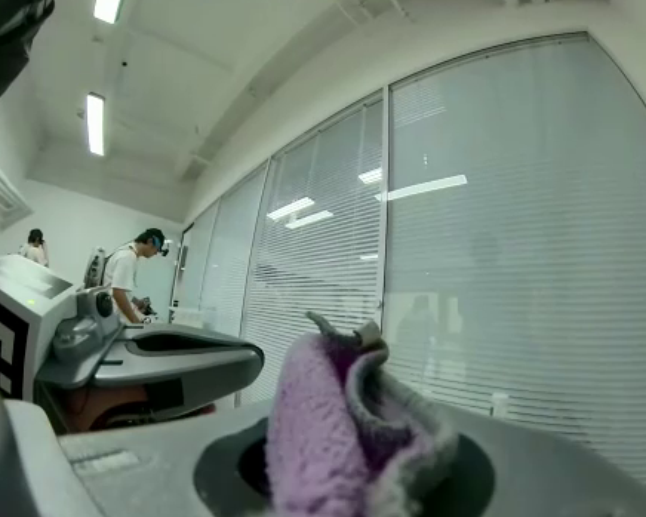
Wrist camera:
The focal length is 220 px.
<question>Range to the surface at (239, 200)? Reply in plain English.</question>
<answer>The camera is separated from the surface at (239, 200) by 214.7 centimeters.</answer>
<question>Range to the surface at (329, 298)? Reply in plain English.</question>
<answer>The camera is separated from the surface at (329, 298) by 100.0 centimeters.</answer>
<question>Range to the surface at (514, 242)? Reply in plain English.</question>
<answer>The camera is separated from the surface at (514, 242) by 53.2 centimeters.</answer>
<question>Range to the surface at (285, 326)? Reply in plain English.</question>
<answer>The camera is separated from the surface at (285, 326) by 118.0 centimeters.</answer>
